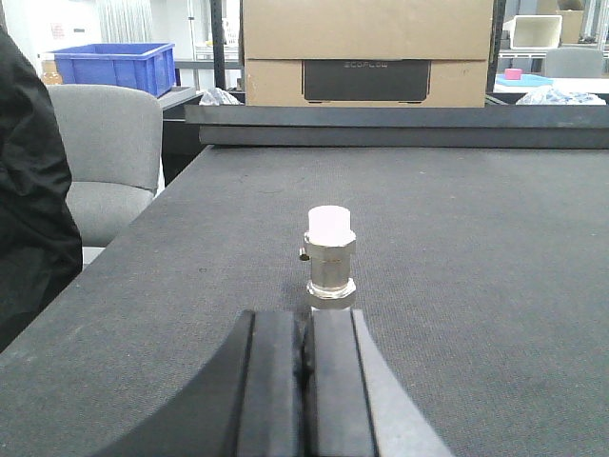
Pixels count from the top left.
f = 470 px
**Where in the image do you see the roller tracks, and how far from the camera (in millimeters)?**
roller tracks not found

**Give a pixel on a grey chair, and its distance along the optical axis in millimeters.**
(108, 151), 1264 mm

